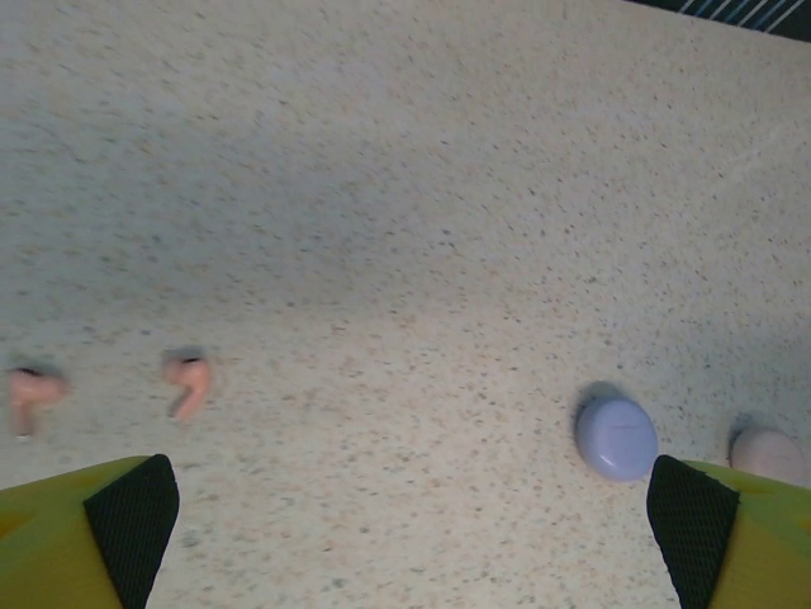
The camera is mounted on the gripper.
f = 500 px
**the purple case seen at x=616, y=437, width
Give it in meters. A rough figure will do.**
Roughly 0.05 meters

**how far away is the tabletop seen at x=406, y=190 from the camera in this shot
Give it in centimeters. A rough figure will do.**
Roughly 32 centimeters

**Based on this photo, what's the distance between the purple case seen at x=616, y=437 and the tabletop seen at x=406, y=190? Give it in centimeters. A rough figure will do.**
Roughly 20 centimeters

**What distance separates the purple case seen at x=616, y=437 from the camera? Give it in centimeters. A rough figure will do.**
Roughly 28 centimeters

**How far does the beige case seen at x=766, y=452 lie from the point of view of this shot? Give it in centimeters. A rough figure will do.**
Roughly 31 centimeters

